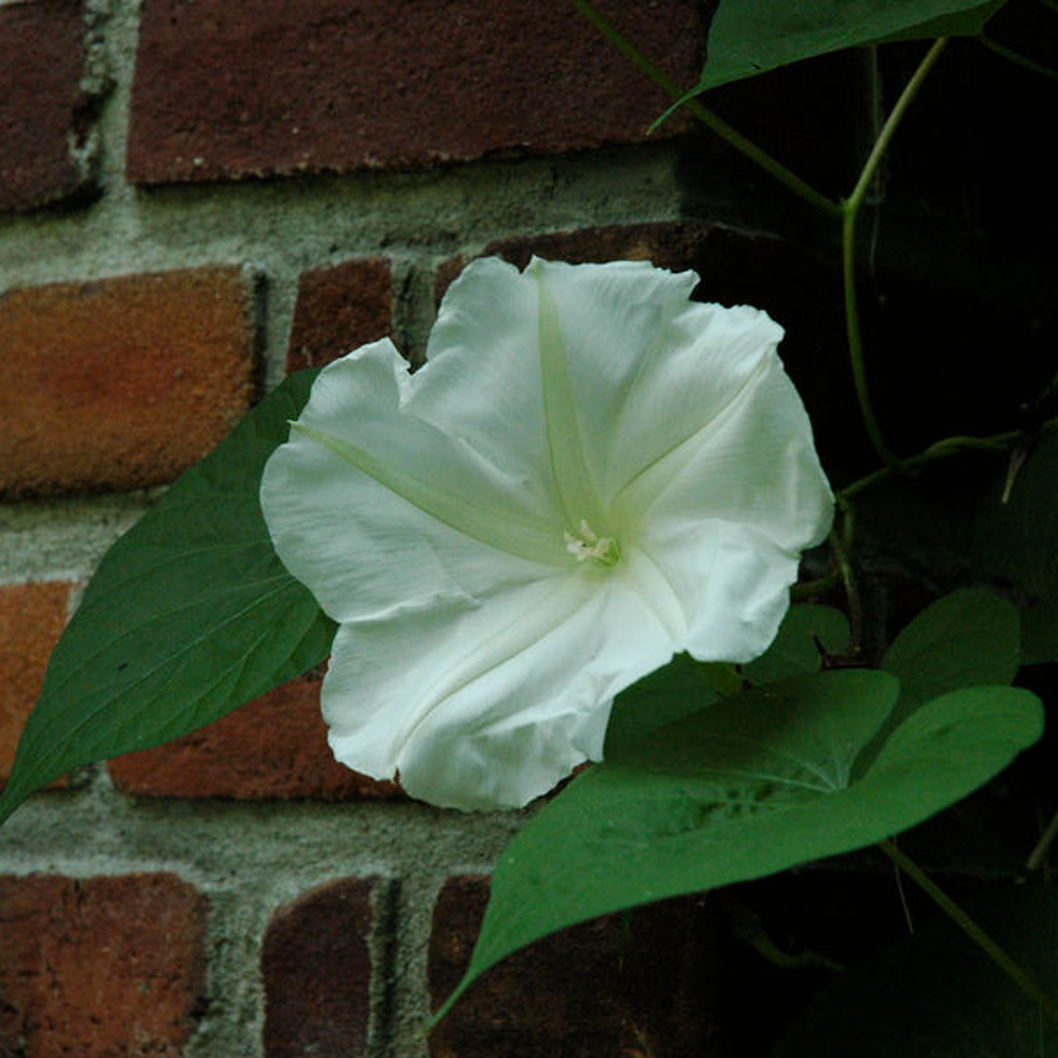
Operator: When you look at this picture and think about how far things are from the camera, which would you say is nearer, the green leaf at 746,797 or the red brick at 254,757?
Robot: green leaf
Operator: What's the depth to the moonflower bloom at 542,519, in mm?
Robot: 514
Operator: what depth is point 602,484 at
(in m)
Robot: 0.51
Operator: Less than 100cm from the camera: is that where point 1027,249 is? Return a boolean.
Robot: True
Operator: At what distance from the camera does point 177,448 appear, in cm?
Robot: 66
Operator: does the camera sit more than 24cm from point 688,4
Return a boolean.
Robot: True
